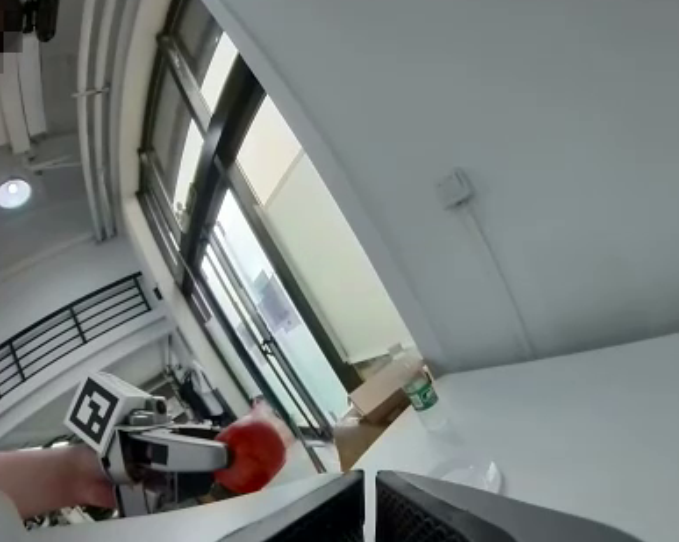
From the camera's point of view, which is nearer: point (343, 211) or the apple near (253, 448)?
Going with the apple near (253, 448).
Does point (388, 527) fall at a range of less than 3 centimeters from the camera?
no
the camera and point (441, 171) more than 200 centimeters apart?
no
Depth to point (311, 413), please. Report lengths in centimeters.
About 225.9 centimeters from the camera.
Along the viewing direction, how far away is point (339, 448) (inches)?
Maybe 35.4 inches.
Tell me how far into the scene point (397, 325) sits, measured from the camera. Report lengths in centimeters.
That's 133.0 centimeters.
